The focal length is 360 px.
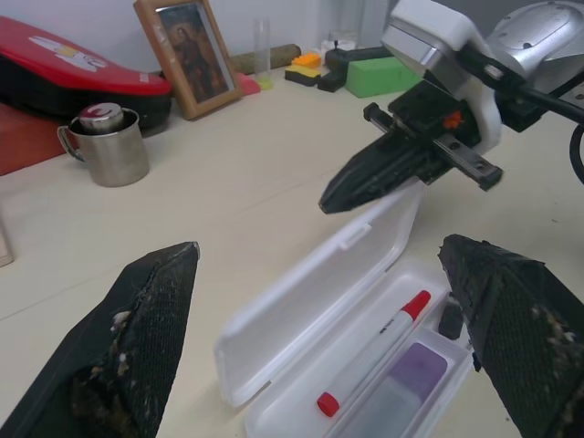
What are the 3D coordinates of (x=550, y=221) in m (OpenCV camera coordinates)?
(0.275, 0.000, 0.379)

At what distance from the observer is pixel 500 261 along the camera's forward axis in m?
0.08

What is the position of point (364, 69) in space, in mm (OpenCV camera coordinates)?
(128, -267, 632)

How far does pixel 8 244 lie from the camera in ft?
1.16

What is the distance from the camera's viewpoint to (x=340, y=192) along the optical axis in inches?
8.91

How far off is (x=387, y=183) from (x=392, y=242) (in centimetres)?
10.8

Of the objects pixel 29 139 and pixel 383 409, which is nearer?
pixel 383 409

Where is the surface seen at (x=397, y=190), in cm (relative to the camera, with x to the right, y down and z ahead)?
(7.1, -2.1, 24.2)

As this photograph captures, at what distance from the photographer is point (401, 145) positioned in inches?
8.87

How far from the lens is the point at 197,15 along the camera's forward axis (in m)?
0.56

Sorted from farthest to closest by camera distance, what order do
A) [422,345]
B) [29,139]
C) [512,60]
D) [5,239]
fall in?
[29,139]
[5,239]
[422,345]
[512,60]

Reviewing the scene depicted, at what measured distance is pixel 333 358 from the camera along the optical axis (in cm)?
26.5

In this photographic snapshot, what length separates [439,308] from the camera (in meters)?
0.30

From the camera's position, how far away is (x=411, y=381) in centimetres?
24.7

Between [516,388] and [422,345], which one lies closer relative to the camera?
[516,388]

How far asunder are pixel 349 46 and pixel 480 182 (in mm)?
674

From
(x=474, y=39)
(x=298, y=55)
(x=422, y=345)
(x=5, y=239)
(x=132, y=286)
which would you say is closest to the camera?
(x=132, y=286)

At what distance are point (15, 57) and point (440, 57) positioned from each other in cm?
44.9

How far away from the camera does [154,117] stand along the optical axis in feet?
1.68

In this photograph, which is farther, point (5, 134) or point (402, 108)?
point (5, 134)

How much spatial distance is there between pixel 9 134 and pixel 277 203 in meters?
0.34

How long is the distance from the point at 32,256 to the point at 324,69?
2.054ft

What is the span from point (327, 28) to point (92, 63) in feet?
1.79
